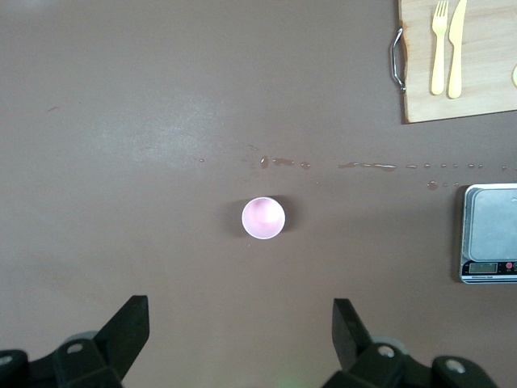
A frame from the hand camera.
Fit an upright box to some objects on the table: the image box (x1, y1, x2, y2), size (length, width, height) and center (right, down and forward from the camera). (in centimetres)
pink cup: [242, 197, 285, 239]; [7.9, 6.5, 6.1]; [1.0, 4.5, 61.7] cm

